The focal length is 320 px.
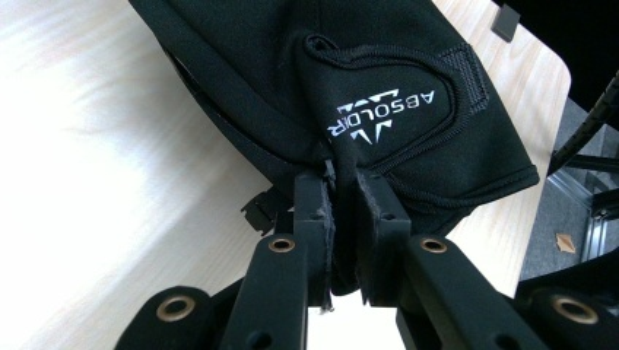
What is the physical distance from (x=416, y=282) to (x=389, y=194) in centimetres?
2.4

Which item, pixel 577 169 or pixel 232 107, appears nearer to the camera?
pixel 232 107

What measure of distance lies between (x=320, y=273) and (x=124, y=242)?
108mm

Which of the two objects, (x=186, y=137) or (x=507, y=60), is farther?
(x=507, y=60)

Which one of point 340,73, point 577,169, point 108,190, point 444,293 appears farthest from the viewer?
point 577,169

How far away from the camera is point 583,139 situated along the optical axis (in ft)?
0.75

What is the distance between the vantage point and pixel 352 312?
161mm

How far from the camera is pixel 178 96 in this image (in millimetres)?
172

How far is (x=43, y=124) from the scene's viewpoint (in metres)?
0.15

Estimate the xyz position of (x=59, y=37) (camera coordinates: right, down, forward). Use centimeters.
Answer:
(-13.0, -7.2, 16.3)

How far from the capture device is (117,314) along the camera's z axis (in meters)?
0.13

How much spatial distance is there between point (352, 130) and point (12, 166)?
15.1 centimetres

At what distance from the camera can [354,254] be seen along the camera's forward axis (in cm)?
9.4

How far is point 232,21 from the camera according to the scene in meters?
0.09

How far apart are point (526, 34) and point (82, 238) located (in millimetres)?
381

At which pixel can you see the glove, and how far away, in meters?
[365, 102], 0.089 meters

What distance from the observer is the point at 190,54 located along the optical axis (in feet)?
0.29

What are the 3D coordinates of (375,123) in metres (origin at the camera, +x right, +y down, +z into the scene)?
(0.019, -0.015, 0.090)
